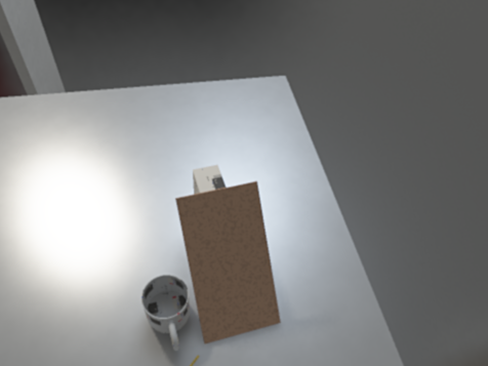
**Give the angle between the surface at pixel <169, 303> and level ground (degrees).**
0°.

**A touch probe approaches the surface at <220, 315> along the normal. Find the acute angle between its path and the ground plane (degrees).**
43°.

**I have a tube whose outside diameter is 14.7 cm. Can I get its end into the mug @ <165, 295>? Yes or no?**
No.

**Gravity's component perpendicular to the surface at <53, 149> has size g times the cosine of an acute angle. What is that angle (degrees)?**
0°.

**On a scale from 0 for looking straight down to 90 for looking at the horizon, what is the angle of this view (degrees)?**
40°.

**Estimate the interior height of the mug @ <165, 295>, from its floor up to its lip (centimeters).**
5.7 cm.

